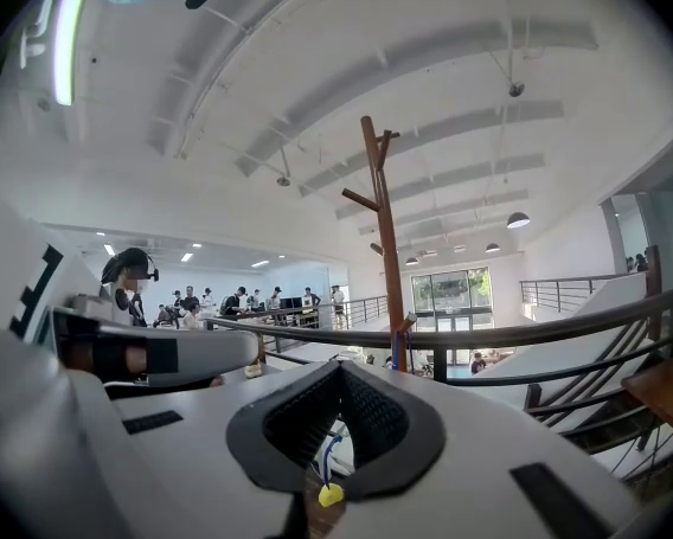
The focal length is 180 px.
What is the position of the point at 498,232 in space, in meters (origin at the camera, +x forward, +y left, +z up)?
(4.616, -5.304, 1.267)

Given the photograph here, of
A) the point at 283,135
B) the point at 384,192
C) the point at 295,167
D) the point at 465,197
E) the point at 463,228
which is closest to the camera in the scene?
the point at 384,192

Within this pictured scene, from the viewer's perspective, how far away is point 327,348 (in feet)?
13.812

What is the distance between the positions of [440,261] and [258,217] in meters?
5.948

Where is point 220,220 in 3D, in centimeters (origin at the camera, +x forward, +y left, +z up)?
(315.4, 227.5, 97.0)

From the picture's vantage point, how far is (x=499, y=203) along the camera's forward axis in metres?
3.722

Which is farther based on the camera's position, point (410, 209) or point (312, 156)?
point (410, 209)

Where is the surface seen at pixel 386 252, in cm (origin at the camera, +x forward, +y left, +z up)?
(37.1, -10.7, 3.6)

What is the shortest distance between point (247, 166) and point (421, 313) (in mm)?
7067

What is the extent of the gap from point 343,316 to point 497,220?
5775 millimetres

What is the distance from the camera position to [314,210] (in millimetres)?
4823

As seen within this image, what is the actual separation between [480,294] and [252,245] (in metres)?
6.815

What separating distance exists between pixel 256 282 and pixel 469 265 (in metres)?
6.872

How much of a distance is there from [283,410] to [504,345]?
0.879 meters

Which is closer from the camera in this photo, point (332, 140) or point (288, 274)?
point (332, 140)

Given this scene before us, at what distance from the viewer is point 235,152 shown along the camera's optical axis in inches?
98.27

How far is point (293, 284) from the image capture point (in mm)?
5281

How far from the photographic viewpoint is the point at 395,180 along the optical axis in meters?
3.938

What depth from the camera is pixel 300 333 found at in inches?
44.96

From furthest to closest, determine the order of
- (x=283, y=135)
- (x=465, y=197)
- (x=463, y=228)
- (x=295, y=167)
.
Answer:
(x=463, y=228)
(x=465, y=197)
(x=295, y=167)
(x=283, y=135)

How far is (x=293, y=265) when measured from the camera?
544.4cm

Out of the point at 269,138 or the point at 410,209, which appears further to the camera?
the point at 410,209

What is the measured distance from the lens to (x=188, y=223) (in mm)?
2718
